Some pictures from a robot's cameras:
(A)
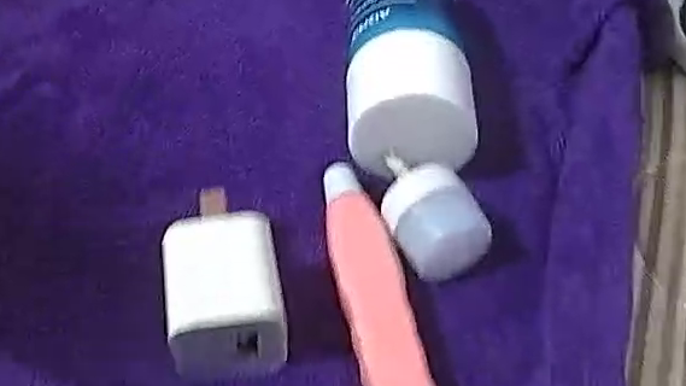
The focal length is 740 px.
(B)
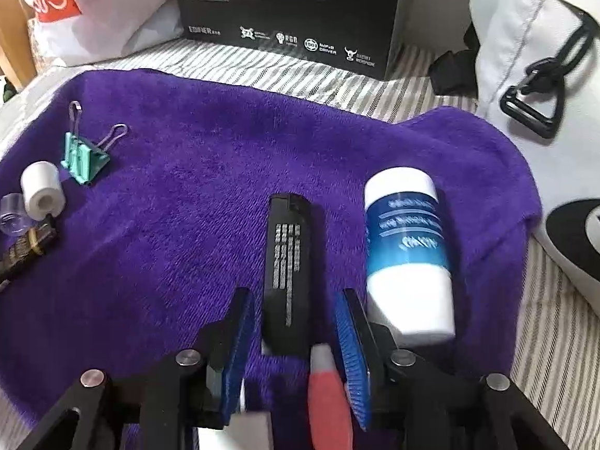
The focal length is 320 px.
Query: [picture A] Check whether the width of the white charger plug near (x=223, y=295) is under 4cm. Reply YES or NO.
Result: YES.
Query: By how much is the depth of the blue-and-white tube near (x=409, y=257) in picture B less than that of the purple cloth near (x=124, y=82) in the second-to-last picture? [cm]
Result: 12.6cm.
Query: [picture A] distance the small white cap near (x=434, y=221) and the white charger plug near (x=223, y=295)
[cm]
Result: 5.6cm.
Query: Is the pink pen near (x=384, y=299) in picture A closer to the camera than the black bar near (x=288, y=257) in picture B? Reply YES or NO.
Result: NO.
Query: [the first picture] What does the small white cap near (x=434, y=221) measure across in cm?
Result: 2.2cm.
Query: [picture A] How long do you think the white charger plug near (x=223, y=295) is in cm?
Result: 3.9cm.
